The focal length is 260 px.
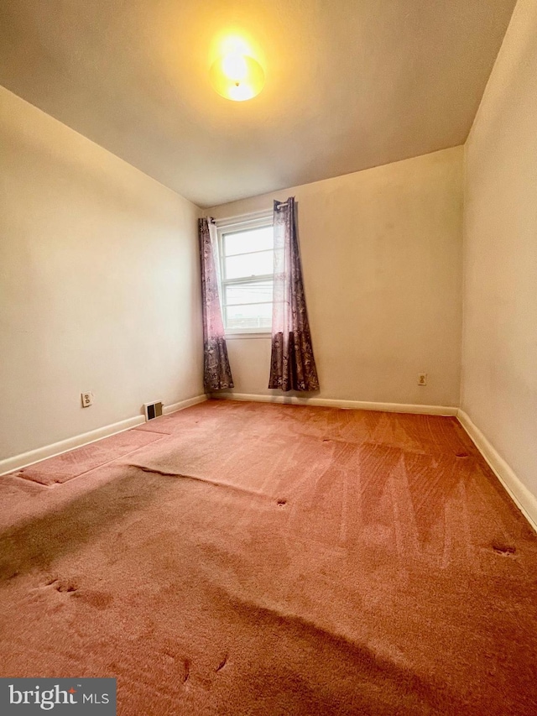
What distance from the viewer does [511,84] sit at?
136cm

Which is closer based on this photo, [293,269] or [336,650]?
[336,650]

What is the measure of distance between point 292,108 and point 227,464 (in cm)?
246

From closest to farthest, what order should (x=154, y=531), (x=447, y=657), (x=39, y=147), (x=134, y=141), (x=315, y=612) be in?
(x=447, y=657)
(x=315, y=612)
(x=154, y=531)
(x=39, y=147)
(x=134, y=141)

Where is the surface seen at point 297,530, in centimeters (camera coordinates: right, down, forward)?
(12, 71, 108)

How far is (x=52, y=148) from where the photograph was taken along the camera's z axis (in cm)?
186

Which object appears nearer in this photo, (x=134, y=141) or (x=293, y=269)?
(x=134, y=141)

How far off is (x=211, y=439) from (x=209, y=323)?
1.57 meters

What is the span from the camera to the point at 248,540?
1.04m

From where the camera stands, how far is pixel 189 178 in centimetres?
263

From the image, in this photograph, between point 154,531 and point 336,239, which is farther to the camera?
point 336,239

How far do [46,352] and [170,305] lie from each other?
4.13 feet

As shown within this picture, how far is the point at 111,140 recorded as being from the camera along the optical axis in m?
2.09

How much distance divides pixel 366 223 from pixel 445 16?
1.34 metres

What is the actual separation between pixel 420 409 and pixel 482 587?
192cm

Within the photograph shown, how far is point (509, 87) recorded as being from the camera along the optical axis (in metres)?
1.38

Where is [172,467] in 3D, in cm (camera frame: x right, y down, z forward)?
(-59, 68, 163)

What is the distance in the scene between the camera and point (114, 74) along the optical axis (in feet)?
5.13

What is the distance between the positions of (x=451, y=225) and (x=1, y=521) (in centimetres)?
360

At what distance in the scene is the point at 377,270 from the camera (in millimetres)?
2615

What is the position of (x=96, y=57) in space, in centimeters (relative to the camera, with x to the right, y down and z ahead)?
(-96, -168, 147)

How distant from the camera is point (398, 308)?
2.57 metres

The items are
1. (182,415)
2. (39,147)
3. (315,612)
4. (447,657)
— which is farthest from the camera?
(182,415)
